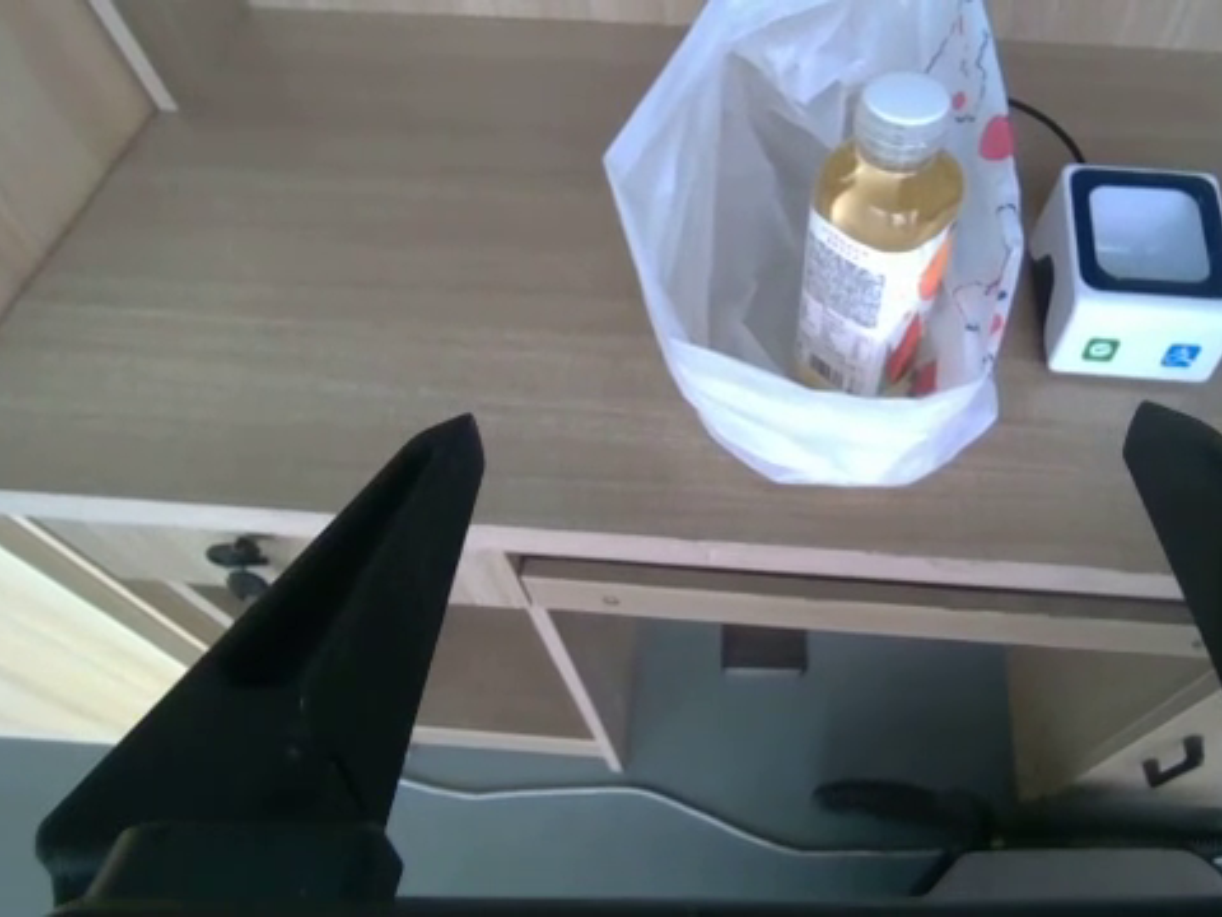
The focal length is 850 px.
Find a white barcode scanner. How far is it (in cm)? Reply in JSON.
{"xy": [1139, 294], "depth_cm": 44.3}
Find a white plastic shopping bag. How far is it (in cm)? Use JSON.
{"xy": [731, 136], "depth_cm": 52.5}
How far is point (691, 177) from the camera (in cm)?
47.3
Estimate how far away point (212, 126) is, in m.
0.600
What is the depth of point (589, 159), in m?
0.585
